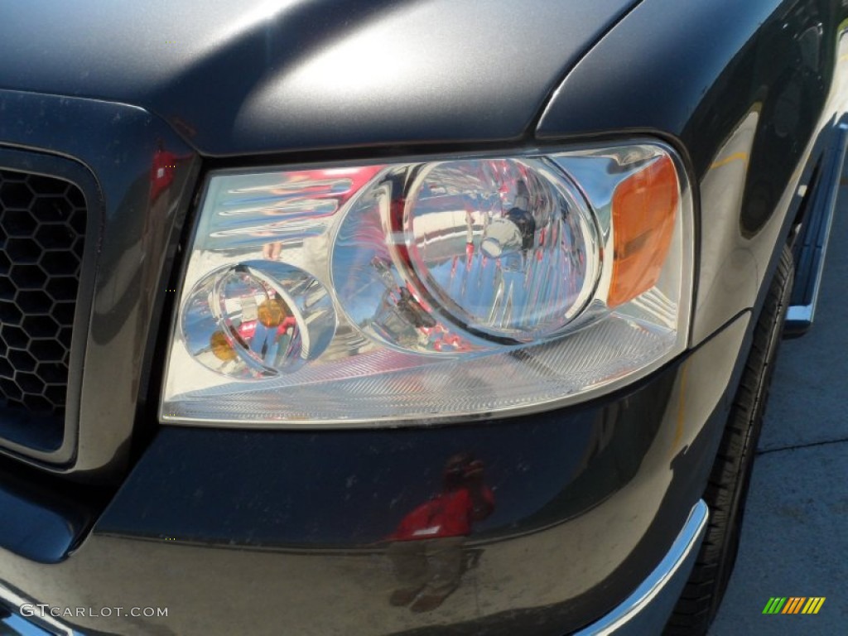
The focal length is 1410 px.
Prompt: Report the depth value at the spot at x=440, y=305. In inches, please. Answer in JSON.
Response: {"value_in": 50.0}

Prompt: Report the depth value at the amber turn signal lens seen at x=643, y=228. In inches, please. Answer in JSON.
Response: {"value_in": 49.4}

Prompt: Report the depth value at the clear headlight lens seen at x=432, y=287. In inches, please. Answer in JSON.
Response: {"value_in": 49.8}

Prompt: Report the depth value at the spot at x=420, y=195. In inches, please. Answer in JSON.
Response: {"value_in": 49.4}

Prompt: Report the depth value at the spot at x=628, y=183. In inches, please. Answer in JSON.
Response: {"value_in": 49.0}

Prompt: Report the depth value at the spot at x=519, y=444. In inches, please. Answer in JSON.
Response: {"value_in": 48.3}

